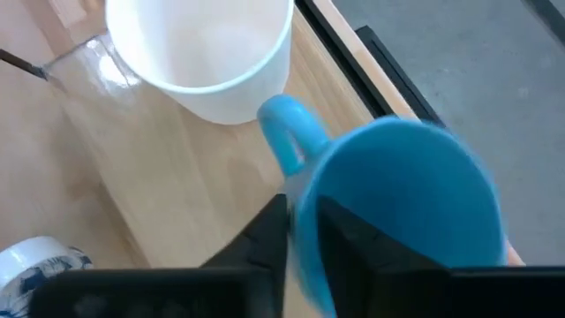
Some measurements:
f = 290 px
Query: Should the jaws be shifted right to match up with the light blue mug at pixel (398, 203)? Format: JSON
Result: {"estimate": true}
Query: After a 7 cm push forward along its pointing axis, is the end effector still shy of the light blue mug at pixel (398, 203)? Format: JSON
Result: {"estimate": false}
